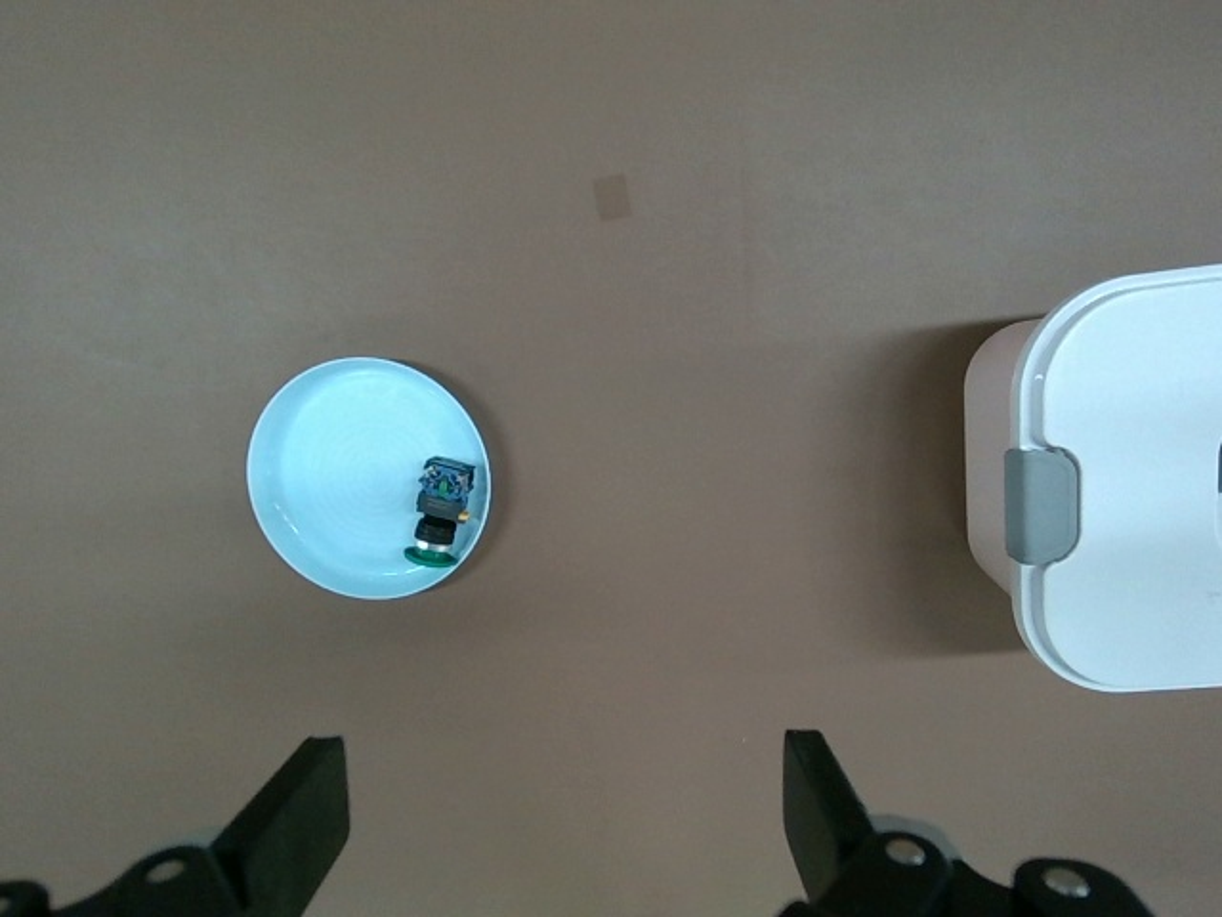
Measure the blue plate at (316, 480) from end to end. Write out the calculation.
Physical span ≈ 18.7 cm
Endpoints: (247, 478), (491, 478)
Span in the image = 491 - 247 = 244 px
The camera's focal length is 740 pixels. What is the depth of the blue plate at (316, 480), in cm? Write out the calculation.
Depth = focal length · physical span / span in the image = 740 · 18.7 / 244 = 56.7 cm
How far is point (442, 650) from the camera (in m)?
0.594
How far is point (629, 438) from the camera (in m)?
0.560
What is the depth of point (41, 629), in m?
0.603
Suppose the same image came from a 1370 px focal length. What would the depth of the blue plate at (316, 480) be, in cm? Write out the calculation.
Depth = focal length · physical span / span in the image = 1370 · 18.7 / 244 = 105.0 cm
